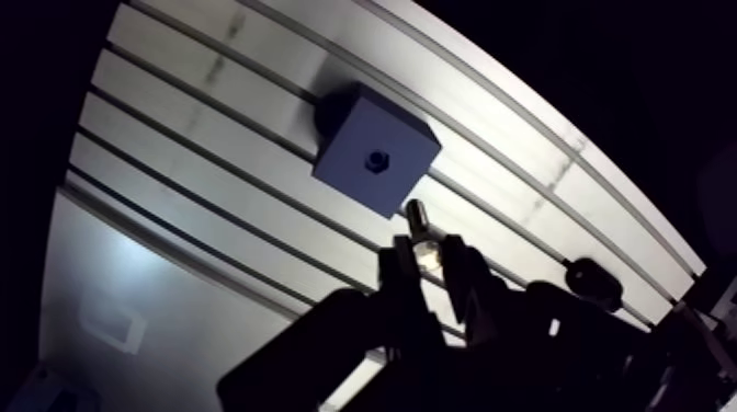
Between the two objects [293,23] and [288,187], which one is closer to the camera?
[293,23]

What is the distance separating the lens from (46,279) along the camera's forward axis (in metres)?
0.455

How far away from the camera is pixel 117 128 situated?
38.1 cm

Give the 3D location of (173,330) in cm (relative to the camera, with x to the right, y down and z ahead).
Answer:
(-22.6, 15.2, 48.3)

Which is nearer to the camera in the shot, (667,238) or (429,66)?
(429,66)

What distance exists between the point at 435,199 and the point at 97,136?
14.42 inches

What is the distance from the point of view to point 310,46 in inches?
13.77

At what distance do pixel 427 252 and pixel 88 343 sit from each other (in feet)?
1.839

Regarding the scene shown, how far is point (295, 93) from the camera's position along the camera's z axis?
0.374 meters

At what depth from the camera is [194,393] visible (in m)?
0.542

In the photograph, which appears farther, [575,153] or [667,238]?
[667,238]

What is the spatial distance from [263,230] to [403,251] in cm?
29.4

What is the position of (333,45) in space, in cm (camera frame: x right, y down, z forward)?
(-1.7, -14.7, 35.6)

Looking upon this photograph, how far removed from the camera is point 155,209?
0.422 m

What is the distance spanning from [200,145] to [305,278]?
182 mm

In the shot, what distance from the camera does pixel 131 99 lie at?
1.208 ft

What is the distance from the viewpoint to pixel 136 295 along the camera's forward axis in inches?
18.09

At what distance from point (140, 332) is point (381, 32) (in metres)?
0.461

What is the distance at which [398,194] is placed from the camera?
0.335 metres

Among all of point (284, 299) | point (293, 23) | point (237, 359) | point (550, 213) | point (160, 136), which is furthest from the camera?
point (237, 359)

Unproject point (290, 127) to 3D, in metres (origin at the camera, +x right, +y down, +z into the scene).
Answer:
(-0.058, -0.077, 0.383)

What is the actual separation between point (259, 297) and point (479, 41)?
357 millimetres

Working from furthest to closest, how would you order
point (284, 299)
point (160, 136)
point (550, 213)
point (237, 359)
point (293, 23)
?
point (237, 359), point (284, 299), point (550, 213), point (160, 136), point (293, 23)
